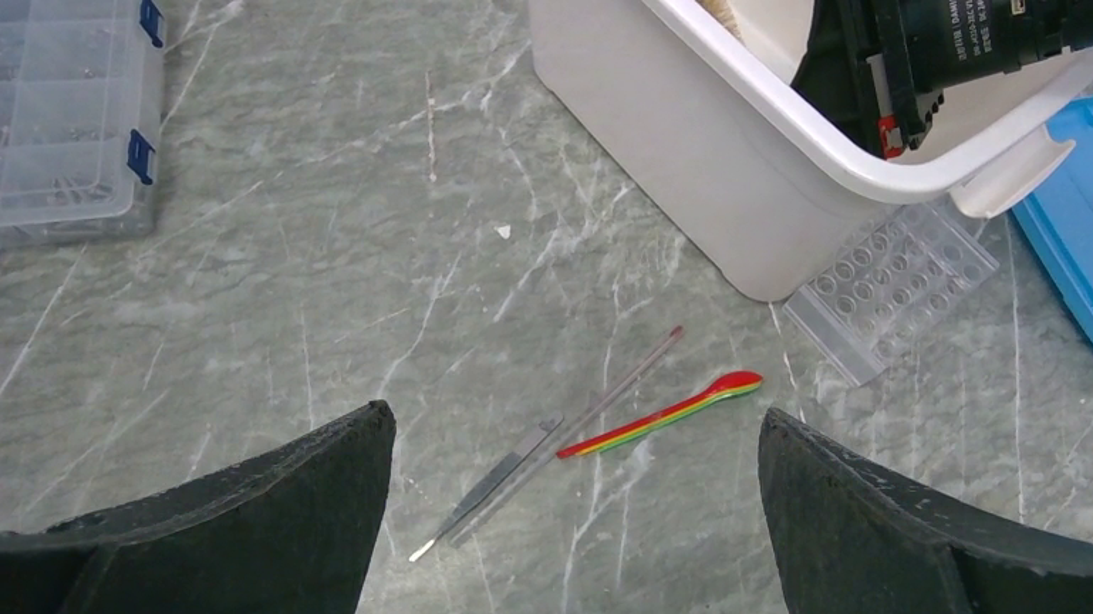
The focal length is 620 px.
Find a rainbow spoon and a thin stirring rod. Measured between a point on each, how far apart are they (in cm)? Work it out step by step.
Rainbow spoon: at (734, 384), depth ≈ 40.4 cm
Thin stirring rod: at (508, 489), depth ≈ 36.9 cm
Difference in the image plane ≈ 15.6 cm
Depth difference = 40.4 − 36.9 = 3.5 cm
Straight-line distance = √(difference in the image plane² + depth difference²) = √(15.6² + 3.5²) = 16.0 cm
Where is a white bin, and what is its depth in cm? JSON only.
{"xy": [746, 167], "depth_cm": 33.6}
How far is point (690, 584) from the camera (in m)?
0.36
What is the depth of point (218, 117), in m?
0.45
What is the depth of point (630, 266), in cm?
43.6
